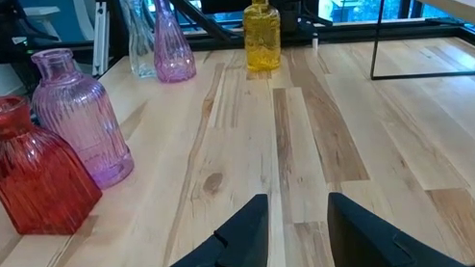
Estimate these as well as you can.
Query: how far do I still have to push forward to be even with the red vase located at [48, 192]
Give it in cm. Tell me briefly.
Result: About 12.5 centimetres, forward only.
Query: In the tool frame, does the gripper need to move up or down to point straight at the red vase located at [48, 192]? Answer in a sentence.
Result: In the tool frame, the vertical direction toward the red vase located at [48, 192] is down.
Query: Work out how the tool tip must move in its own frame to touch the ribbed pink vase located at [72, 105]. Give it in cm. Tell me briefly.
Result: About 18.2 centimetres left, 0.0 centimetres up and 17.0 centimetres forward.
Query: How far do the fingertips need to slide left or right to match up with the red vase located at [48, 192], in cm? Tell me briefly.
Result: Around 18.8 centimetres left.
